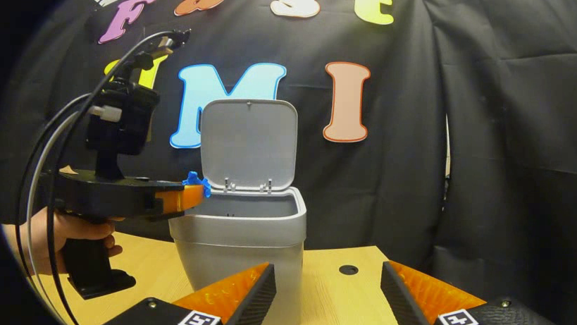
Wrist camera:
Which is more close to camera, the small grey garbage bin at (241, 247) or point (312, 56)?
The small grey garbage bin at (241, 247)
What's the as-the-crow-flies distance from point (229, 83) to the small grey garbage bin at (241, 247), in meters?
0.571 meters
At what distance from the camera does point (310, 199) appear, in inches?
28.7 inches
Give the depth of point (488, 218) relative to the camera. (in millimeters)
444 millimeters
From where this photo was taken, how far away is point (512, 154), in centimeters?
38.8 centimeters
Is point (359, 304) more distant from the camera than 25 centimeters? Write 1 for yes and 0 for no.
1
